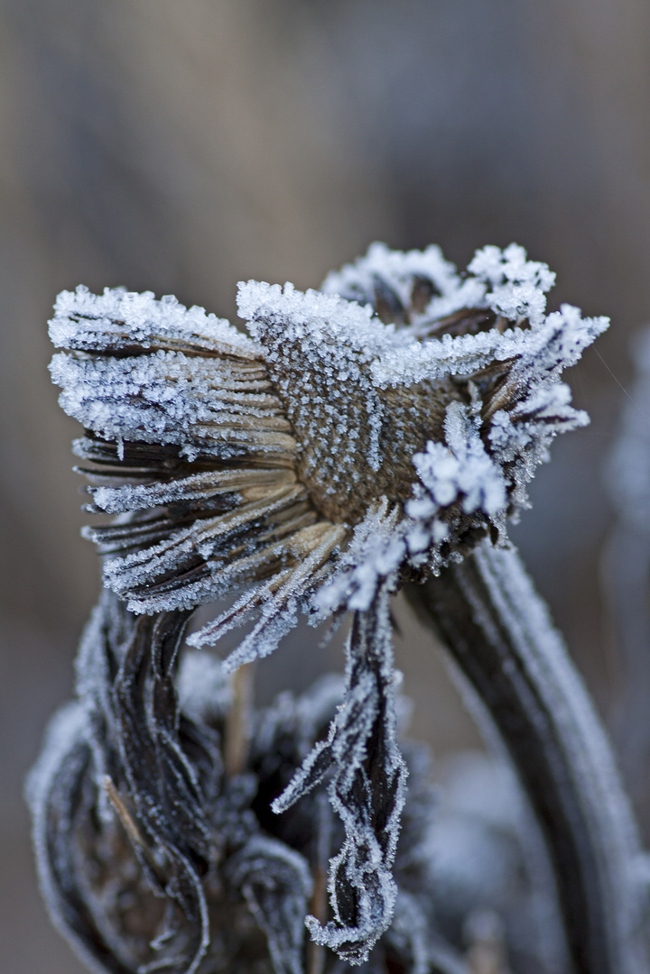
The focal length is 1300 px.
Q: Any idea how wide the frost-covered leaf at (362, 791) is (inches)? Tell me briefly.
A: Close to 0.3 inches.
